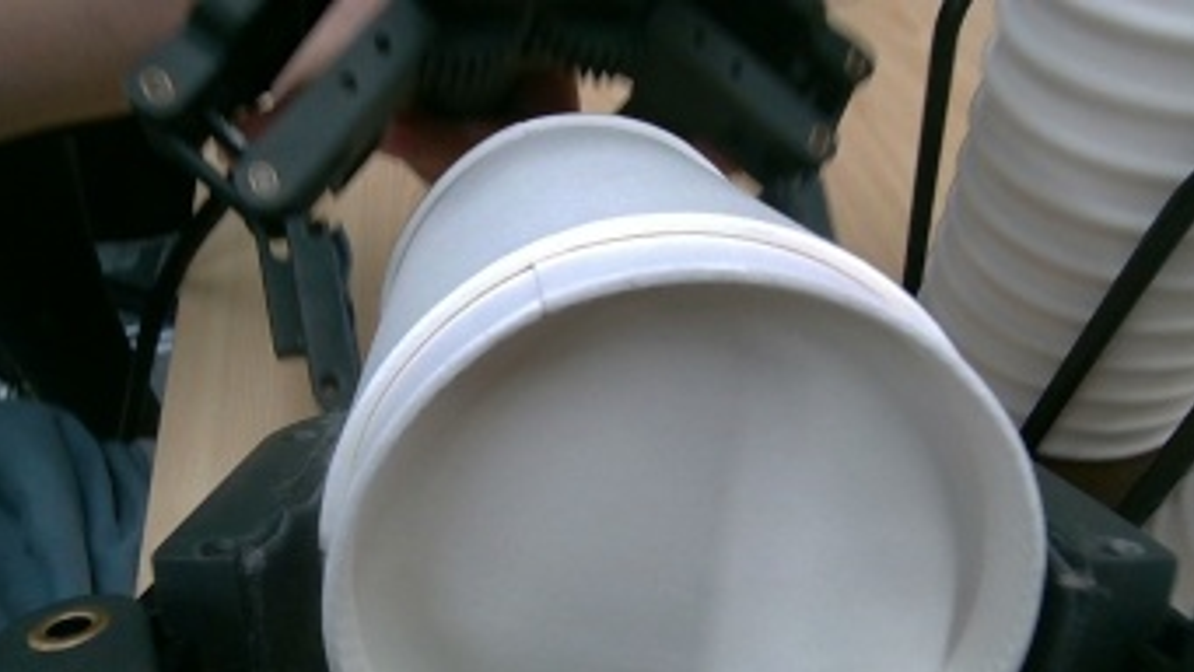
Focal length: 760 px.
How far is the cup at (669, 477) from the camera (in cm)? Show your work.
Physical size ≈ 6.1 cm
Edge pixels: (327, 477), (1034, 477)
Size in pixels = 1034 - 327 = 707 px
Distance = focal length × physical size / size in pixels = 760 × 6.1 / 707 = 6.6 cm
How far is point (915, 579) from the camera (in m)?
0.07
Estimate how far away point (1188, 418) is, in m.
0.17
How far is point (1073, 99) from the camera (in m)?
0.16
